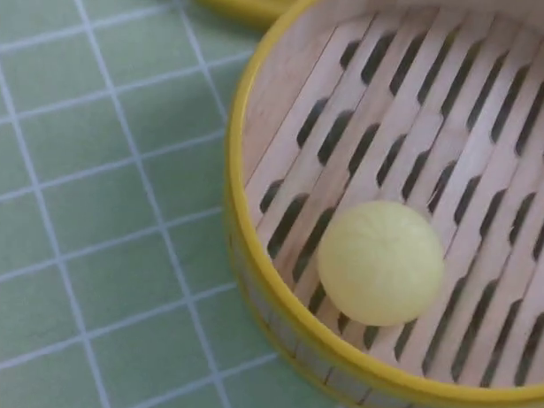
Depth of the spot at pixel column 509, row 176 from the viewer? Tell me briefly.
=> Looks like 38.1 cm.
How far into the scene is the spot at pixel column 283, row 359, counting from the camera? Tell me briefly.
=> 37.0 cm.
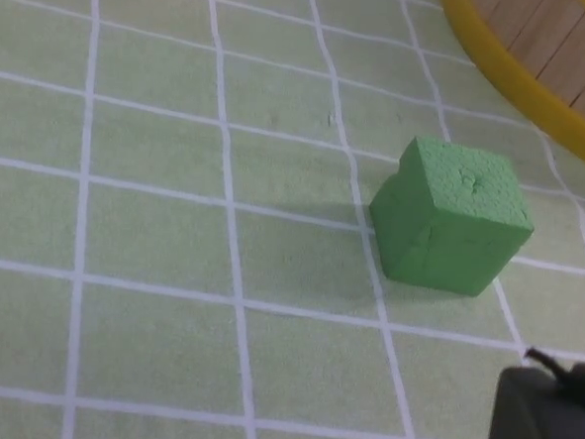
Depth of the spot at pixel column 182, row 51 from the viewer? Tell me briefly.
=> Looks like 32.5 cm.
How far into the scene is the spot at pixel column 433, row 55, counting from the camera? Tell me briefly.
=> 39.7 cm.
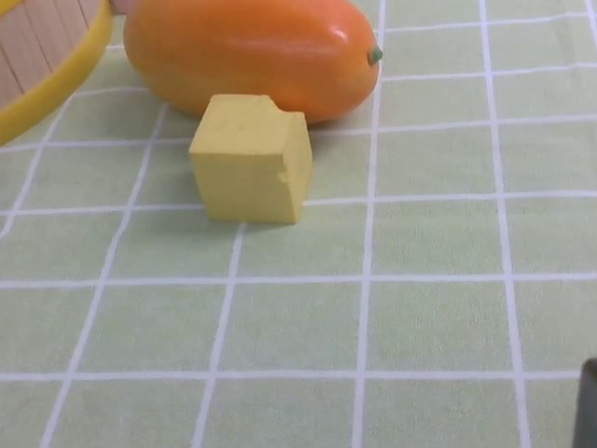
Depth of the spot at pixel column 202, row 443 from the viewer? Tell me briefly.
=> Looks like 26.1 cm.
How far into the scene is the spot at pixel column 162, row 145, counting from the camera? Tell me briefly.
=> 36.3 cm.
